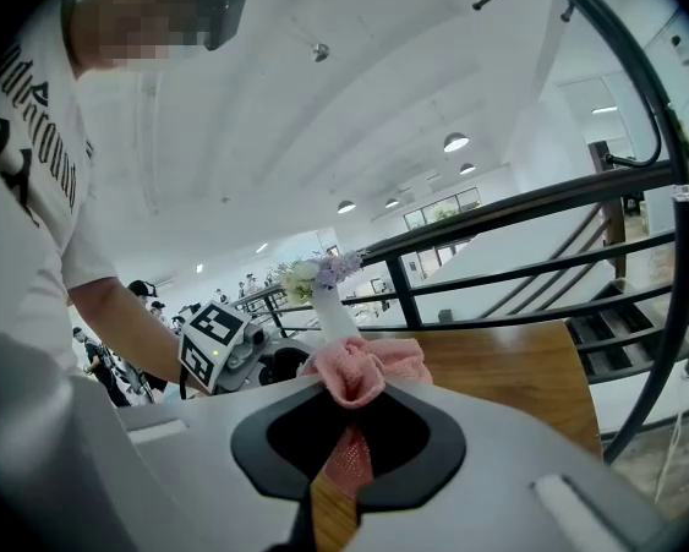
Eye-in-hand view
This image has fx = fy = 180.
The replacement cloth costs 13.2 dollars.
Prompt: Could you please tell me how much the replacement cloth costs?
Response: 13.2 dollars.

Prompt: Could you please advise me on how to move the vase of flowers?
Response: Please hold the vase steadily around its body and keep it upright so it doesn't tip over.

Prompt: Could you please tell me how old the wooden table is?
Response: I'm sorry, but the photo can't show how old the table is.

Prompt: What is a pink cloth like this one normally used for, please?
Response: Wiping or drying things.

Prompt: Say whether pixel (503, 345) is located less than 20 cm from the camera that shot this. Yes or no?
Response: no

